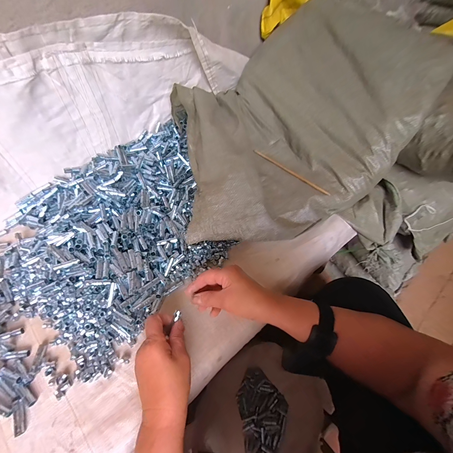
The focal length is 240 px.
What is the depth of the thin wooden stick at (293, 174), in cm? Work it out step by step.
Opposite edges: (254, 150), (329, 195)
True size: about 20.7 cm
Size in pixels = sqrt((329 - 254)^2 + (195 - 150)^2) = 87 px
Distance from the camera = focal length * true size / size in pixels = 240 * 20.7 / 87 = 57.1 cm
